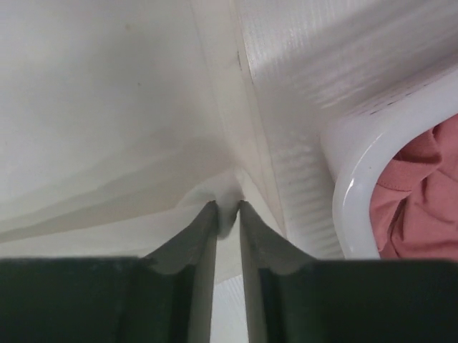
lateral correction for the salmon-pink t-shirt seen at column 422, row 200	0.139 m right
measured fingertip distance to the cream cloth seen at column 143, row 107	0.093 m
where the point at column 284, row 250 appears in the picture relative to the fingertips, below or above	below
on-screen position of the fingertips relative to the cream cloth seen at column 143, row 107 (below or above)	below
